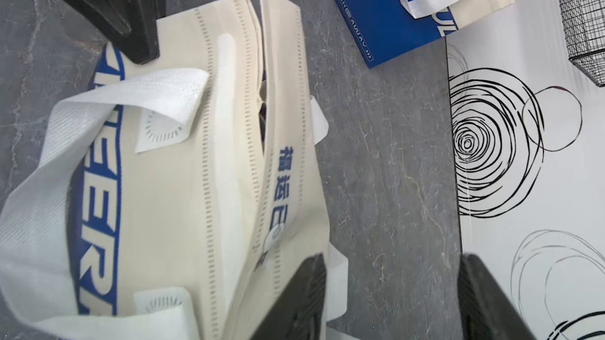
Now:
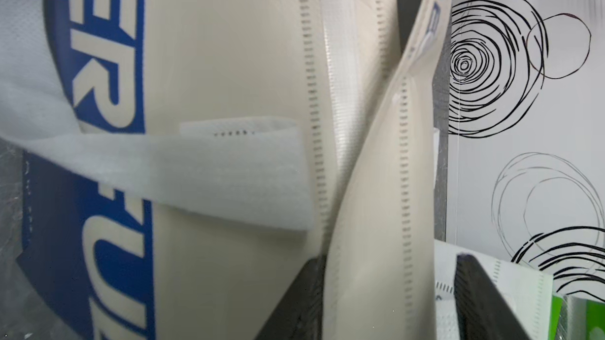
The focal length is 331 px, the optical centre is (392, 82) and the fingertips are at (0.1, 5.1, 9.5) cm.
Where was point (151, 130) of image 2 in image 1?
[119, 298]
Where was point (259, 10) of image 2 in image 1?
[187, 212]
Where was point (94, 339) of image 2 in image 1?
out of view
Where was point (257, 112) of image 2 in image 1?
[177, 283]
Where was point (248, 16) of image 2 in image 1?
[180, 216]
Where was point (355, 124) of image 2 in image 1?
[236, 289]
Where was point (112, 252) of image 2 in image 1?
out of view
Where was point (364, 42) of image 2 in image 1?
[247, 225]
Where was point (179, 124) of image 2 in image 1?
[134, 294]
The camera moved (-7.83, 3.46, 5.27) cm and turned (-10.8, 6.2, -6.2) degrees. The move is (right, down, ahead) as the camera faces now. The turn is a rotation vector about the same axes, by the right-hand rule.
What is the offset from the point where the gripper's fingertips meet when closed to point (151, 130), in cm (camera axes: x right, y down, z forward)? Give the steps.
Same point in image 1: (119, 298)
Lens distortion: small
Corrected for the turn = (119, 298) rotated by (10.8, -6.2, 6.2) degrees = (64, 203)
Parallax in x = 64 - 151 = -87 px
Pixels from centre = 64 - 392 = -328 px
Depth = (focal length * move right - pixels from centre * move ahead) / parallax = (331 * (-7.83) - (-328) * 5.27) / (-87) = (-2591.73 - (-1728.56)) / (-87) = -863.17 / (-87) = 9.9 cm
Right of the camera = (x - centre x) * depth / focal length = (151 - 392) * 9.9 / 331 = -7.2 cm
Down from the camera = (y - centre y) * depth / focal length = (130 - 82) * 9.9 / 331 = 1.4 cm
Offset = (right, down, depth) - fingertips = (-7.2, 1.4, 9.9) - (0.1, 5.1, 9.5) = (-7.3, -3.7, 0.4) cm
Would closing now pinch that exact spot? no
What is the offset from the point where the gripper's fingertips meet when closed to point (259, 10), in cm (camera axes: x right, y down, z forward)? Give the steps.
Same point in image 1: (187, 212)
Lens distortion: small
Corrected for the turn = (187, 212) rotated by (10.8, -6.2, 6.2) degrees = (136, 126)
Parallax in x = 136 - 259 = -123 px
Pixels from centre = 136 - 392 = -256 px
Depth = (focal length * move right - pixels from centre * move ahead) / parallax = (331 * (-7.83) - (-256) * 5.27) / (-123) = (-2591.73 - (-1349.12)) / (-123) = -1242.61 / (-123) = 10.1 cm
Right of the camera = (x - centre x) * depth / focal length = (259 - 392) * 10.1 / 331 = -4.1 cm
Down from the camera = (y - centre y) * depth / focal length = (10 - 82) * 10.1 / 331 = -2.2 cm
Offset = (right, down, depth) - fingertips = (-4.1, -2.2, 10.1) - (0.1, 5.1, 9.5) = (-4.2, -7.3, 0.6) cm
Would closing now pinch that exact spot? no
